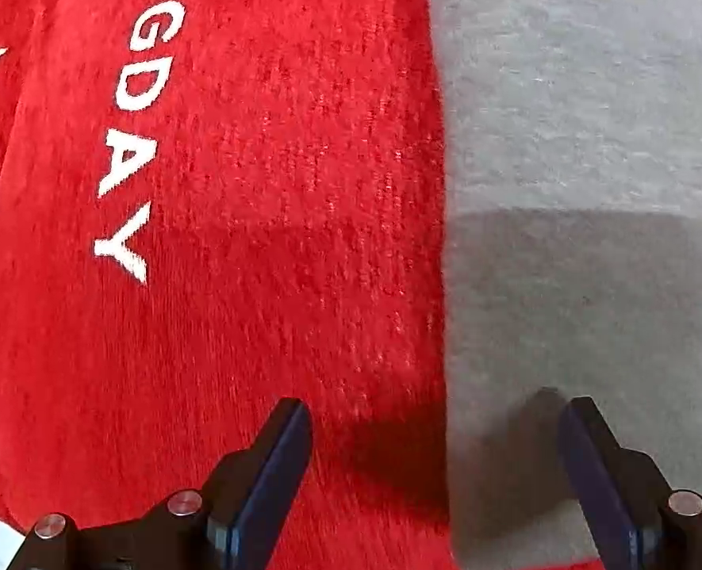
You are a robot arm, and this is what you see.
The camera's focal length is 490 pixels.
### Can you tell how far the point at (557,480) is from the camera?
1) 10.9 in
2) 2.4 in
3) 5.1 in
3

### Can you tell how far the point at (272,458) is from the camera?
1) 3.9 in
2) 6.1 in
1

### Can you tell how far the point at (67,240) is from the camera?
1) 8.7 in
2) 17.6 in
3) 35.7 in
1

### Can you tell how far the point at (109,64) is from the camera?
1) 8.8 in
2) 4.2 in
1

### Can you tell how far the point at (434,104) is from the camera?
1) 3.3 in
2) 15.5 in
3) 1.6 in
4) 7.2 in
4

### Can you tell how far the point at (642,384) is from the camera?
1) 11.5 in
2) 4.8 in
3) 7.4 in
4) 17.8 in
2

